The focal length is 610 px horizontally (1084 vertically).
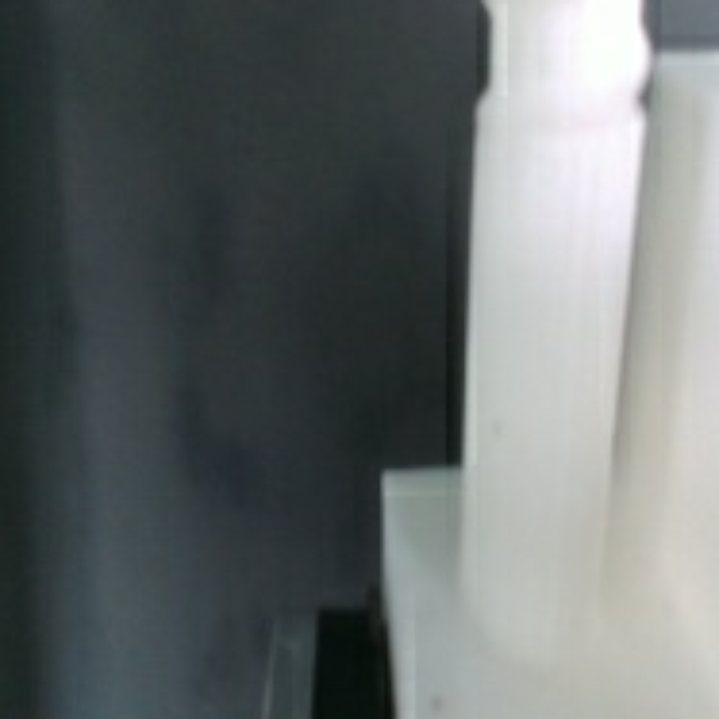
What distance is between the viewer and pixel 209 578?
0.493ft

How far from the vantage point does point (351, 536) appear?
0.15 meters

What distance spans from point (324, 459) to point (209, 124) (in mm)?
52

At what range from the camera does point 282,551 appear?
150 mm

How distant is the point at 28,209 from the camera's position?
0.466ft

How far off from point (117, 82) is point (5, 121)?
0.03 m

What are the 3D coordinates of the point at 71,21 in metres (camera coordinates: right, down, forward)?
(-0.066, -0.043, 0.138)

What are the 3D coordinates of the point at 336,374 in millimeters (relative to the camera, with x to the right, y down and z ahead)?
(-6, 2, 146)

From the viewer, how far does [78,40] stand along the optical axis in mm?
139

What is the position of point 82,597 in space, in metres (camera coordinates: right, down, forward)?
(-0.068, 0.033, 0.150)

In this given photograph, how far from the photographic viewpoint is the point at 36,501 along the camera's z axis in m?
0.15

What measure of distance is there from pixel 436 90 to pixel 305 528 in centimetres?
6.7

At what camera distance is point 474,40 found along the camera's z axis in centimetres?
13.9

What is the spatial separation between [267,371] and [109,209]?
42 millimetres

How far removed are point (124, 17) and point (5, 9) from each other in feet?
0.09

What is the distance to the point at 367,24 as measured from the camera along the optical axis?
0.14 meters

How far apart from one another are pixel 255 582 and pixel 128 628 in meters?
0.03

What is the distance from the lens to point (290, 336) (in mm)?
145
